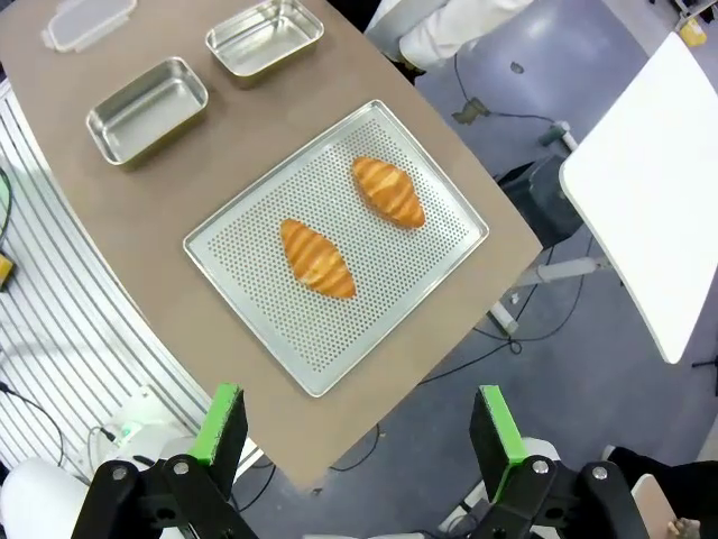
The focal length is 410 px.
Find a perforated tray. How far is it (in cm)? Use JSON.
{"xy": [315, 334], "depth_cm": 60.0}
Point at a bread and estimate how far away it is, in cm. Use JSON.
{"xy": [318, 264], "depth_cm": 56.6}
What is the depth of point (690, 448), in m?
1.984
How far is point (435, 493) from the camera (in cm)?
151.9
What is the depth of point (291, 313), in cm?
59.5
